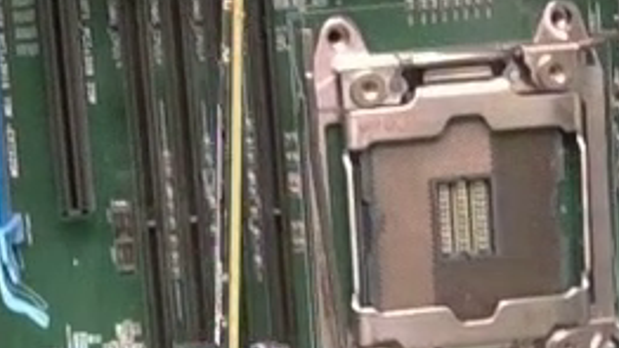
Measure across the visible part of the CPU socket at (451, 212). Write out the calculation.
Real span ≈ 7.7 cm
Opposite edges: (311, 224), (610, 199)
Span in pixels = sqrt((610 - 311)^2 + (224 - 199)^2) = 300 px
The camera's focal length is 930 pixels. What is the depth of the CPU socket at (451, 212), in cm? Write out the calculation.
Depth = focal length * real span / span in pixels = 930 * 7.7 / 300 = 23.9 cm
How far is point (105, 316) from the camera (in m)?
0.233
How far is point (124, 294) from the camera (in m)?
0.233
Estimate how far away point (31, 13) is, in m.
0.227
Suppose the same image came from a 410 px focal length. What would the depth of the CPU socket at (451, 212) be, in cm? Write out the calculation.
Depth = focal length * real span / span in pixels = 410 * 7.7 / 300 = 10.5 cm
